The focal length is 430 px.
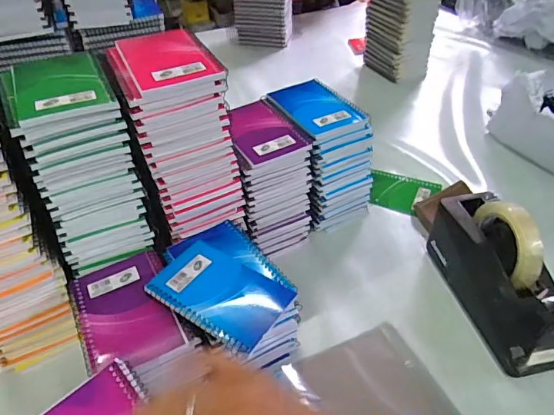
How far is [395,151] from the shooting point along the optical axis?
0.798m

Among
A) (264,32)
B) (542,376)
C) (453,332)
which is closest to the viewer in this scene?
(542,376)

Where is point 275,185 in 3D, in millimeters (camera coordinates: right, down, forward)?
(-1, -27, 539)

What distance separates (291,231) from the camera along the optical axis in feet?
1.985

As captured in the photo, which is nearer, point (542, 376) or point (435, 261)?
point (542, 376)

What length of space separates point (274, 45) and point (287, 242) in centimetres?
75.0

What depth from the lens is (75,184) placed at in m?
0.417

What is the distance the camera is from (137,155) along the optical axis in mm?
424

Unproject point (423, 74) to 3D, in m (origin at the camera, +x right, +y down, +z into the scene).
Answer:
(0.345, -0.314, 1.018)

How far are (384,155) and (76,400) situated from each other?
0.636 metres

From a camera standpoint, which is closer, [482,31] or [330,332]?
[330,332]

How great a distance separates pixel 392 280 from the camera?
567 mm

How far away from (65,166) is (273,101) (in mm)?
296

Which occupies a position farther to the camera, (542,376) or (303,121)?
(303,121)

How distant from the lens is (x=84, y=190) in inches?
16.71

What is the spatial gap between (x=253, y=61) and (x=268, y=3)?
14.6cm

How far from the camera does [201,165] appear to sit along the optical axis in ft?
1.503

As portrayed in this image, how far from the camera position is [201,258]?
46.0 centimetres

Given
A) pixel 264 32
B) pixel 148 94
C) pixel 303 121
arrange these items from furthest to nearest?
pixel 264 32 > pixel 303 121 > pixel 148 94

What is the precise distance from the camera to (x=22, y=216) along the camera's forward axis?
398mm

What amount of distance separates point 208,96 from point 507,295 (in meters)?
0.372

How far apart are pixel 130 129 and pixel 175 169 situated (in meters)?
0.061

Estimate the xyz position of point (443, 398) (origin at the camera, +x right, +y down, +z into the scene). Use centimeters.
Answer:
(17.2, 19.8, 44.8)
